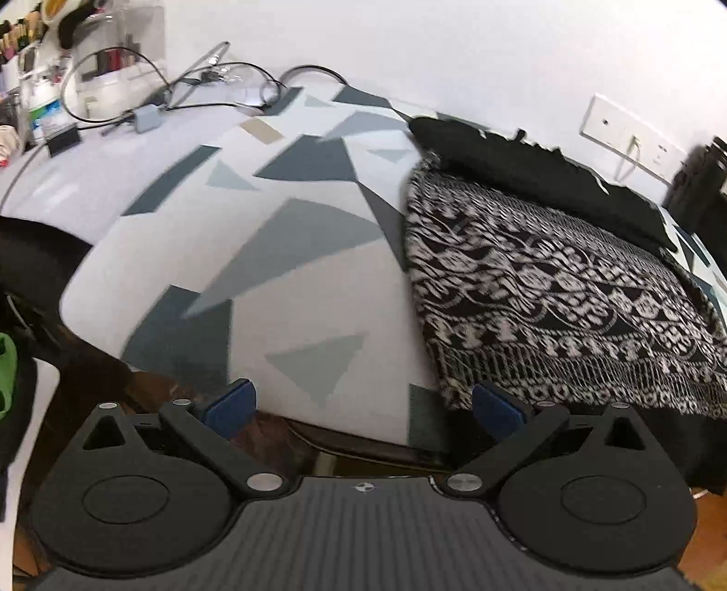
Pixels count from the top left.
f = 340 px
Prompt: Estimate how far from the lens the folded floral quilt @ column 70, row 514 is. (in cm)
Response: can't see any folded floral quilt

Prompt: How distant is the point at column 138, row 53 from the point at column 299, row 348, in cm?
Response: 71.4

